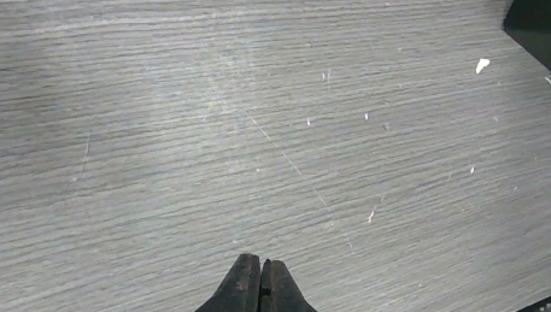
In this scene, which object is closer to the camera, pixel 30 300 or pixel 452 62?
pixel 30 300

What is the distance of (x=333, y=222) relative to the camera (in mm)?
274

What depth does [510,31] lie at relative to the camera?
0.29m

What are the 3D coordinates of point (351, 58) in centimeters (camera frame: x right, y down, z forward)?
(3.6, -4.6, 25.2)

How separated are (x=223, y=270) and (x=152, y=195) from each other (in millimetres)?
55

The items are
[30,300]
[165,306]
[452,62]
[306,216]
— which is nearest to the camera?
[30,300]

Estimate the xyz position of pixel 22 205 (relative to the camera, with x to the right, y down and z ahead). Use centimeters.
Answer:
(-9.6, 1.9, 19.3)

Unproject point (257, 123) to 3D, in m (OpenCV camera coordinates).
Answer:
(-0.008, -0.014, 0.235)

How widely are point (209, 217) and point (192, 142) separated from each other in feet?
0.12

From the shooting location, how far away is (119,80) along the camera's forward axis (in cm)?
20.0

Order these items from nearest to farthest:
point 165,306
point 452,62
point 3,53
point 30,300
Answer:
point 3,53
point 30,300
point 165,306
point 452,62

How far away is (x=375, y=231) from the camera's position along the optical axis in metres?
0.29

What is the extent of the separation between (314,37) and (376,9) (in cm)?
3.7

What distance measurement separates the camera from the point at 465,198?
323 millimetres

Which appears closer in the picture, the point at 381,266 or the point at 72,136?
the point at 72,136

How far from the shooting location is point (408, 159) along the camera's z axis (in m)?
0.29

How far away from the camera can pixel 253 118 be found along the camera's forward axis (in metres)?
0.23

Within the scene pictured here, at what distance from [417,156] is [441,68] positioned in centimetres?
4.8

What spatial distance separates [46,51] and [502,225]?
0.978ft

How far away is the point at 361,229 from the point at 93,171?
148 mm

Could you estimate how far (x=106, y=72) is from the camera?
19.7 cm

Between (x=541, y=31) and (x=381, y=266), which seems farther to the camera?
(x=381, y=266)

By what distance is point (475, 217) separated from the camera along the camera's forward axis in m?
0.33
